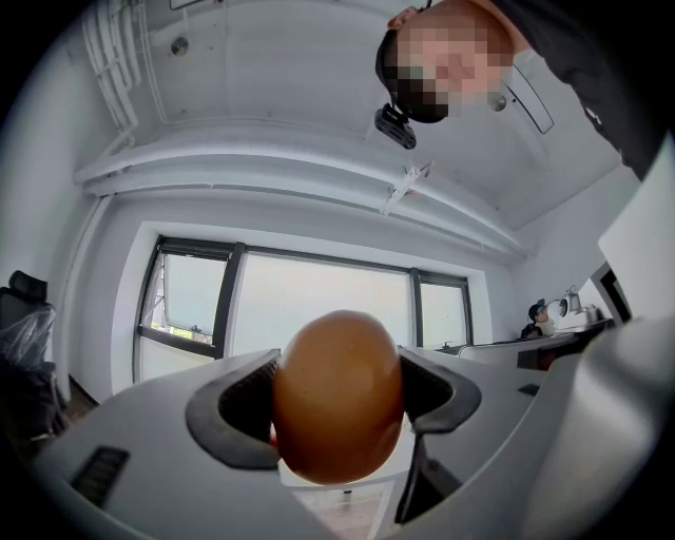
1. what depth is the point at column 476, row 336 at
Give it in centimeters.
147.5 cm.
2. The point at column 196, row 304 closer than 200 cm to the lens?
Yes.
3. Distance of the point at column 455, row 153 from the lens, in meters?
1.185 m.
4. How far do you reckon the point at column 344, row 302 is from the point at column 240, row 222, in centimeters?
103.9 cm.
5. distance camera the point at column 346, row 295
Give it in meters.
1.404 m.
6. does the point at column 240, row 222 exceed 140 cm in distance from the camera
No.
